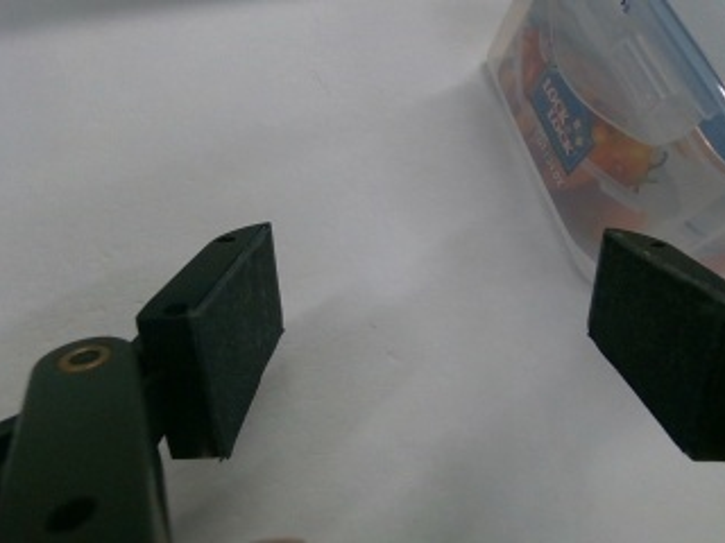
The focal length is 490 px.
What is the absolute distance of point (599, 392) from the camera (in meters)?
0.14

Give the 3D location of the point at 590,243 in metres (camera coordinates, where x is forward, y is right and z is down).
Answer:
(0.160, 0.077, -0.010)

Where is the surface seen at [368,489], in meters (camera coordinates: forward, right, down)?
(0.111, 0.001, 0.050)

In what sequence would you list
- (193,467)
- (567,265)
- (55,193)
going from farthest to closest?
1. (567,265)
2. (55,193)
3. (193,467)

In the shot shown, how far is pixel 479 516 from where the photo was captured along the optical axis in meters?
0.11

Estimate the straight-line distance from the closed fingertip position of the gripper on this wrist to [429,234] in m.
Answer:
0.04

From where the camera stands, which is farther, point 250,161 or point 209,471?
point 250,161

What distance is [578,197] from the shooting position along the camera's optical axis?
0.16 m

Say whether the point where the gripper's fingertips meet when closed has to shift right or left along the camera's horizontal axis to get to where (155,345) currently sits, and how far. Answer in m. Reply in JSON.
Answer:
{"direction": "left", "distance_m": 0.043}

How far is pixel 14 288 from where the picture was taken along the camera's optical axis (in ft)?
0.38

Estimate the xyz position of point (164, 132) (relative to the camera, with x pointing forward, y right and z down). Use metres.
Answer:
(0.146, -0.057, -0.040)

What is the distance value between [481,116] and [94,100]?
126mm

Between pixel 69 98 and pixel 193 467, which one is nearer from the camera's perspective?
pixel 193 467

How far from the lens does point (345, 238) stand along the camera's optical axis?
0.14m

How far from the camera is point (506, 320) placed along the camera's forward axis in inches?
5.55

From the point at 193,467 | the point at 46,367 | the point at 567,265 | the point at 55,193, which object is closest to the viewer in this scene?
the point at 46,367

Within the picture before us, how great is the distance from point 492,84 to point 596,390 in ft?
0.41

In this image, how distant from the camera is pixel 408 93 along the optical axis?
0.585ft

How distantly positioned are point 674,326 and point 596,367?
67mm

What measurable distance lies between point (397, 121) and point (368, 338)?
3.21 inches

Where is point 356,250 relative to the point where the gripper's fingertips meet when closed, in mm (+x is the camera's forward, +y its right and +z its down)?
(34, -15, -2)

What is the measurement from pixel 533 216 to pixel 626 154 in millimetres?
35

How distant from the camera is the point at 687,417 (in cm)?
7.5

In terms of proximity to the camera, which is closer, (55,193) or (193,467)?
(193,467)

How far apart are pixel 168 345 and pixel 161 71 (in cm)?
11.6

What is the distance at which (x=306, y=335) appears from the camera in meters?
0.13

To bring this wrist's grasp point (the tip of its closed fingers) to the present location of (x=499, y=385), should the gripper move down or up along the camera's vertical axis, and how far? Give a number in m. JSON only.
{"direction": "down", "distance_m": 0.035}
